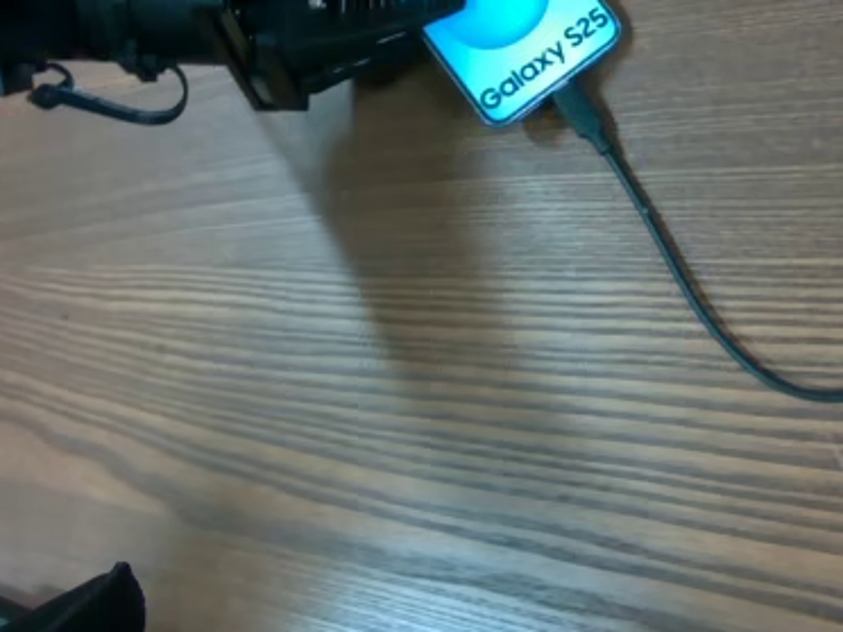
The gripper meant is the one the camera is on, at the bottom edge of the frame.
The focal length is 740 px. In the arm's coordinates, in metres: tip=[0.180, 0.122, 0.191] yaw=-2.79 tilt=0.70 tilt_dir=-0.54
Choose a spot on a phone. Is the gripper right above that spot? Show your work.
Phone: pixel (535, 28)
Where the gripper would land: (754, 484)
Gap right in the picture ~ -0.080 m
Gap up in the picture ~ 0.189 m
Picture right, in the arm's axes = (cos(yaw), sin(yaw)) = (cos(-2.79), sin(-2.79)) = (-0.939, -0.344)
Picture up, in the arm's axes = (-sin(yaw), cos(yaw)) = (0.344, -0.939)
Move = gap right * picture right + gap up * picture up = -0.080 * (-0.939, -0.344) + 0.189 * (0.344, -0.939) = (0.140, -0.150) m
Goal = tip + move = (0.180, 0.122) + (0.140, -0.150) = (0.320, -0.028) m
Length of the move = sqrt(0.140**2 + (-0.150)**2) = 0.205 m
Lined up (within 0.02 m)? 0.205 >= 0.02, so no
